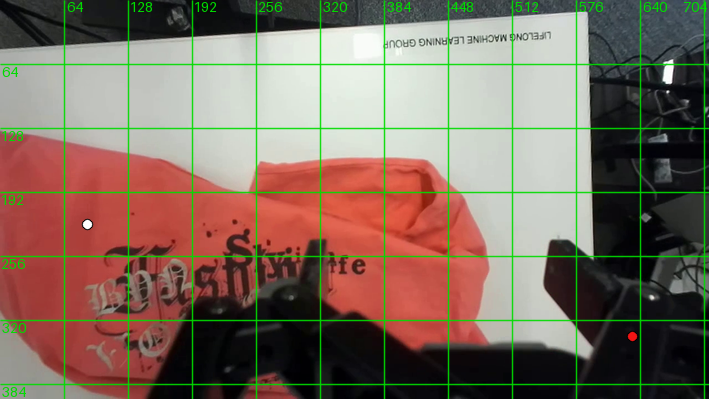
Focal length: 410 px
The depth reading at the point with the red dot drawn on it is 9.0 cm.
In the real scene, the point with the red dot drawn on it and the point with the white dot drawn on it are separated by 35.5 cm, point to point.
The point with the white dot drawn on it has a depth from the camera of 31.9 cm.
